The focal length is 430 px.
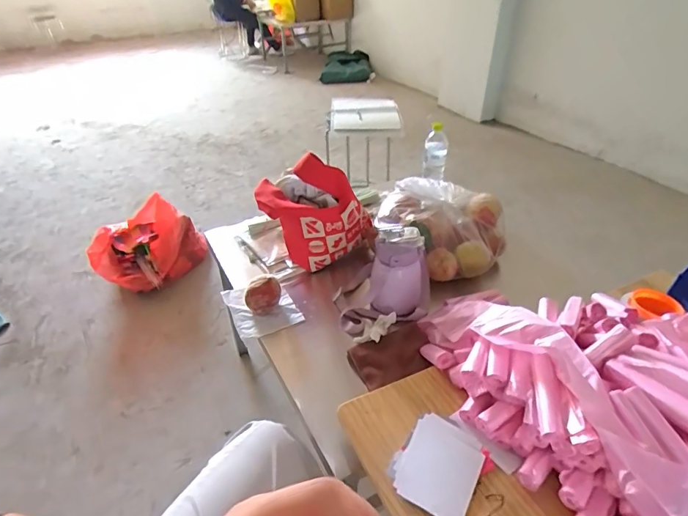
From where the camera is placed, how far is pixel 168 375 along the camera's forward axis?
144.2 cm

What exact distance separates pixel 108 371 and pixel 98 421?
0.743 feet

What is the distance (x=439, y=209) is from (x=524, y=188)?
145.4 centimetres

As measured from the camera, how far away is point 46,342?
1.660m

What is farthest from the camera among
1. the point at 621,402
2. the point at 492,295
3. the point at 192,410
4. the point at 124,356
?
the point at 124,356

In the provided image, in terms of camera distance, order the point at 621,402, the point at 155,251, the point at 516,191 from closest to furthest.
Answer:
the point at 621,402
the point at 155,251
the point at 516,191

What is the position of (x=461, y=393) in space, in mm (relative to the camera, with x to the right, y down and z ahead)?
(189, 218, 704)

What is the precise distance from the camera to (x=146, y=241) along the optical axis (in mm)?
1923

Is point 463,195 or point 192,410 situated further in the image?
point 192,410

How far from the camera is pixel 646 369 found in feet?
1.947

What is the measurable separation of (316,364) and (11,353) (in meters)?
1.417

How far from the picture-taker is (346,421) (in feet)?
2.225

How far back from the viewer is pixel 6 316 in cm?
177.7

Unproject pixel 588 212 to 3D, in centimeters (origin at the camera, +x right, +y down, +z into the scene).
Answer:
(115.8, -21.4, 210.0)

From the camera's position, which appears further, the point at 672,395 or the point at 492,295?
the point at 492,295

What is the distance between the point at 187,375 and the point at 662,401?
4.245 feet

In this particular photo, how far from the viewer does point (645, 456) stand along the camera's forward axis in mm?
502

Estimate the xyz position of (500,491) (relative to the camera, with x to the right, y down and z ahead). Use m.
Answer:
(0.203, 0.304, 0.573)

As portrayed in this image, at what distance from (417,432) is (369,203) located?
773 mm

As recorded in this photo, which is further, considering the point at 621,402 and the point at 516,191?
the point at 516,191

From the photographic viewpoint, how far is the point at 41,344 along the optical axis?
1653 mm

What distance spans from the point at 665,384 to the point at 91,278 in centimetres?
201.3

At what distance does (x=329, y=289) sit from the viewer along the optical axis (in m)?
1.002
